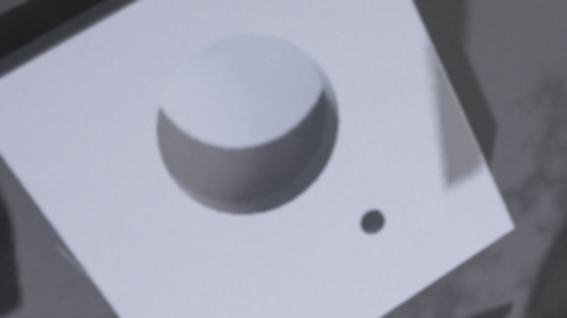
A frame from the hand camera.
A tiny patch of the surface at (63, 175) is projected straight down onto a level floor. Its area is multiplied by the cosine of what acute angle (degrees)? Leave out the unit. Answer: 0
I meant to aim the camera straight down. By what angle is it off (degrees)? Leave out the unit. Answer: 23
